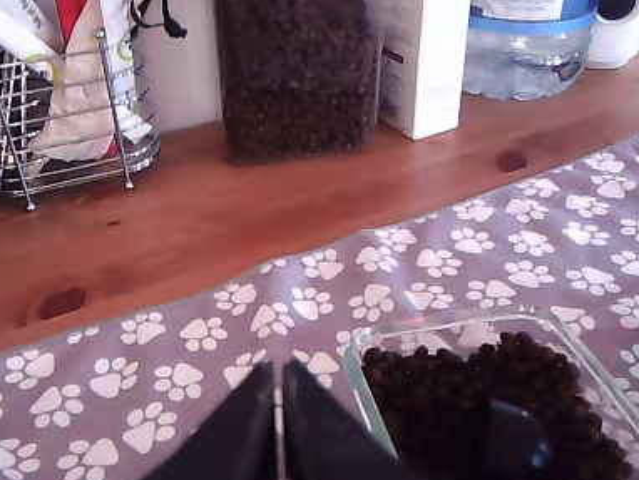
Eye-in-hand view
- Find the distance between the surface at (223, 454) and the surface at (325, 340).
A) 392 mm
B) 760 mm
C) 203 mm
D) 105 mm
- A)
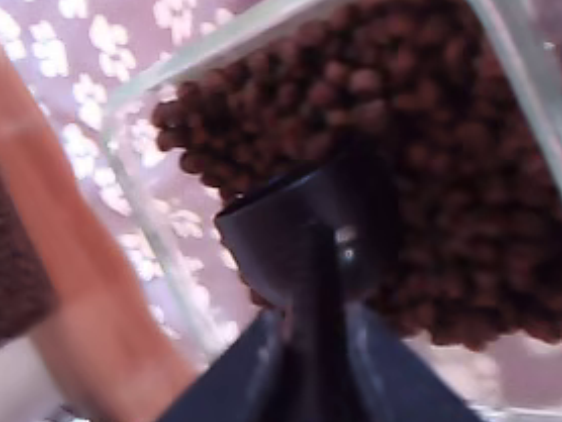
- Find the distance between the surface at (55, 200) and the surface at (415, 126).
A) 216 mm
B) 366 mm
C) 621 mm
D) 1054 mm
- B)
